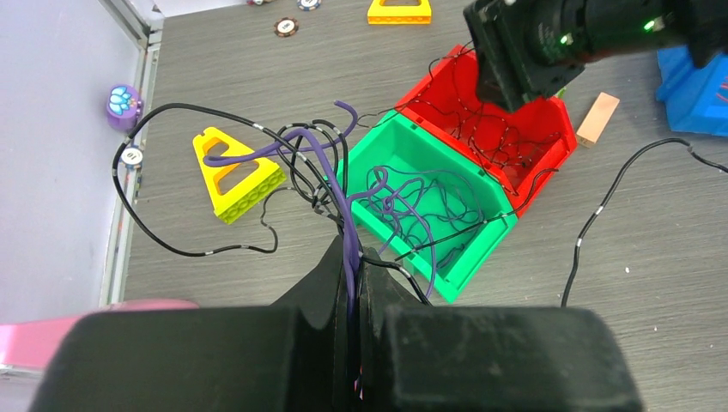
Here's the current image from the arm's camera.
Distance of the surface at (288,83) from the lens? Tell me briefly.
The surface at (288,83) is at a depth of 0.547 metres.
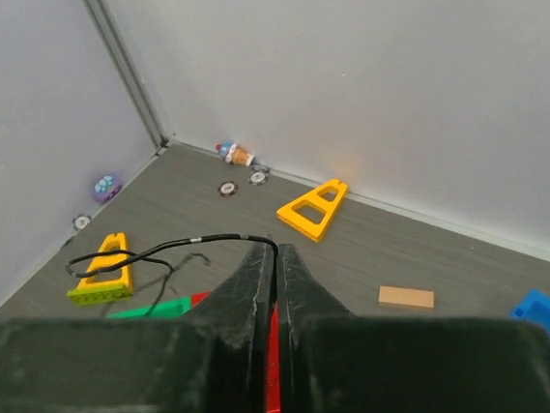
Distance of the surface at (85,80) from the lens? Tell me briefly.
The surface at (85,80) is at a depth of 0.812 metres.
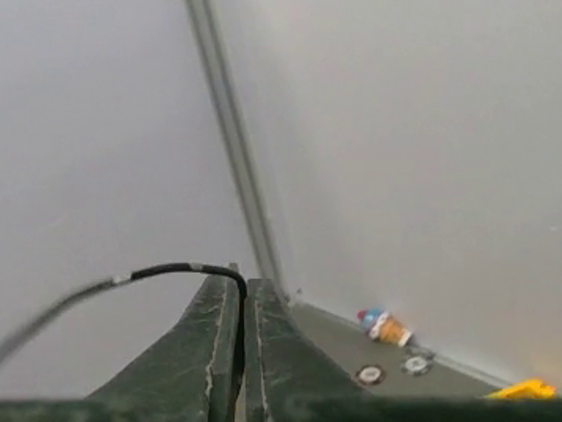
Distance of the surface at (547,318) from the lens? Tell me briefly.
The surface at (547,318) is at a depth of 0.790 metres.
